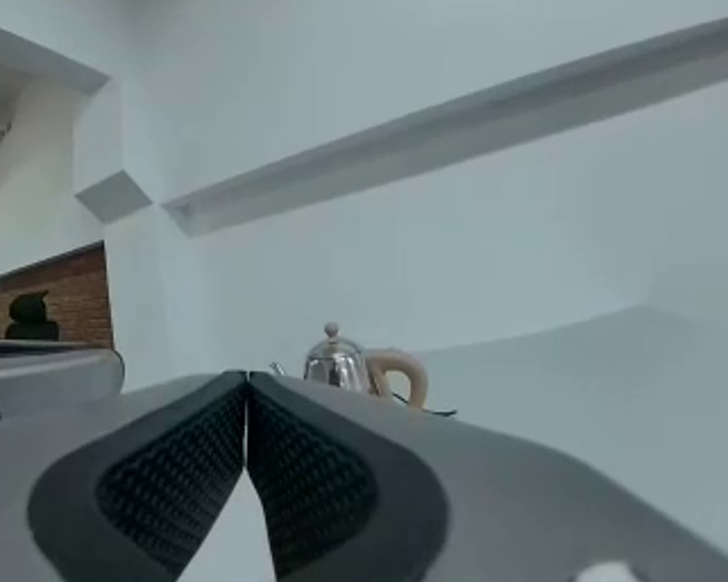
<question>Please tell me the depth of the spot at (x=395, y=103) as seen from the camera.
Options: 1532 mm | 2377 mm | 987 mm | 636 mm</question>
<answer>987 mm</answer>
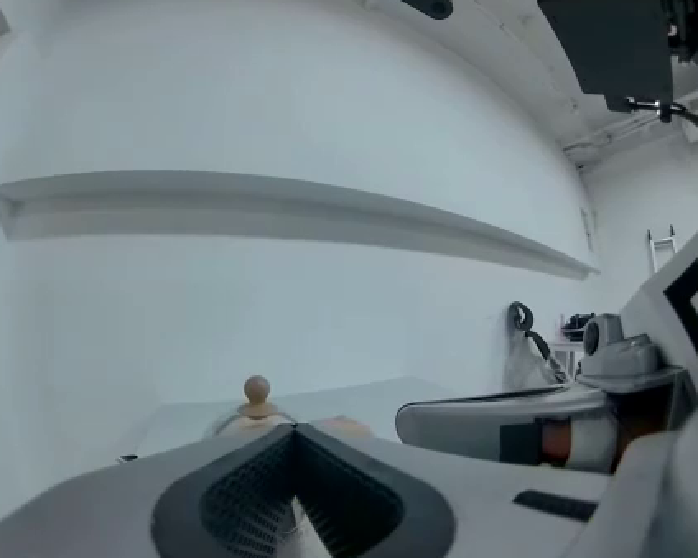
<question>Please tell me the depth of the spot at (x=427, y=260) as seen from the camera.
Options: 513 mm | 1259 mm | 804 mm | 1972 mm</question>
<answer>1259 mm</answer>
